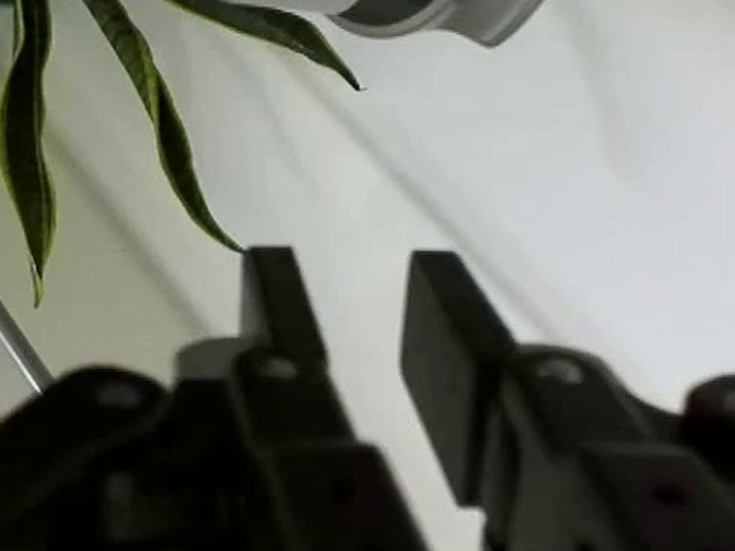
Query: Which is closer to the camera if you compare the surface at (524, 440) and the surface at (613, 175)?
Result: the surface at (524, 440)
Query: Which is closer to the camera if you compare the surface at (56, 465) and the surface at (420, 354)?
Result: the surface at (56, 465)
Query: Which is closer to the camera if you compare the surface at (222, 125) and the surface at (250, 411)?
Result: the surface at (250, 411)
Query: Distance of the surface at (273, 435) from the lens?
Result: about 0.115 m
